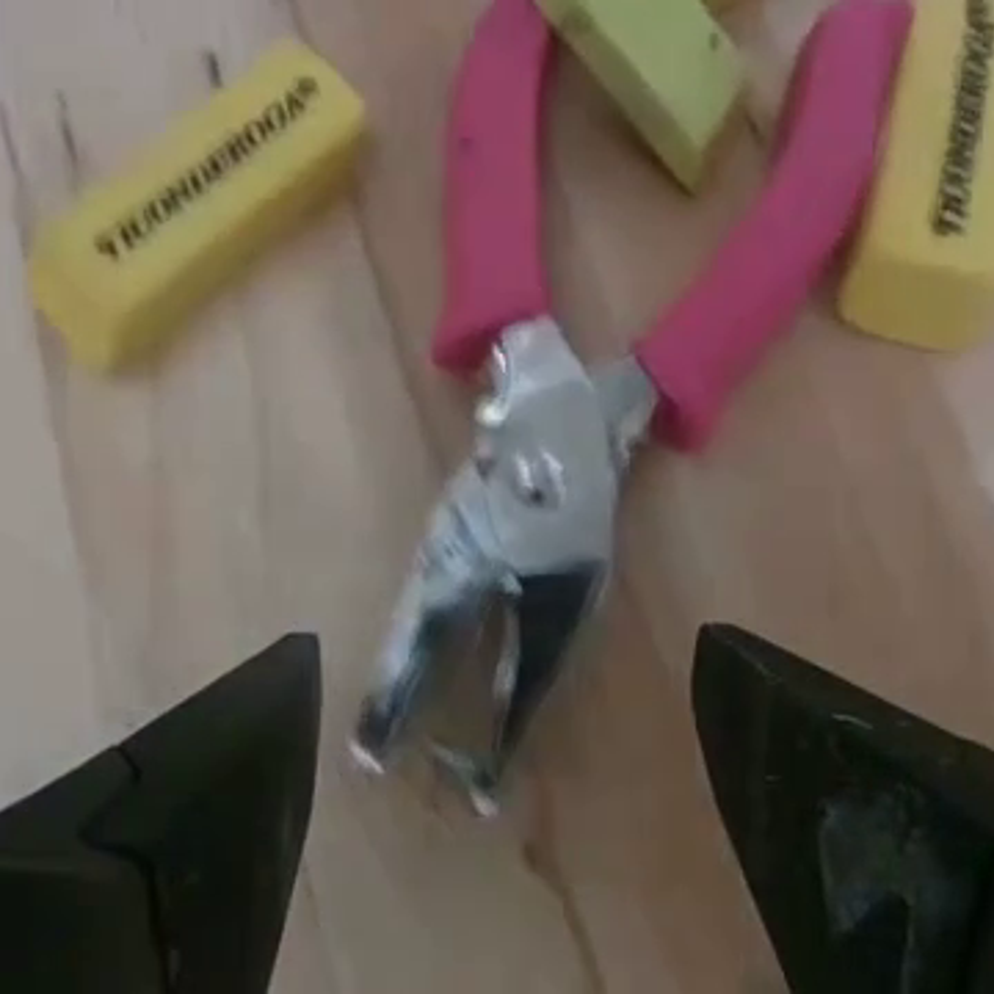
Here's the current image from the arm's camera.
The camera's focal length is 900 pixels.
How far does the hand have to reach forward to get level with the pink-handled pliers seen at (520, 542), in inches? 0.6 in
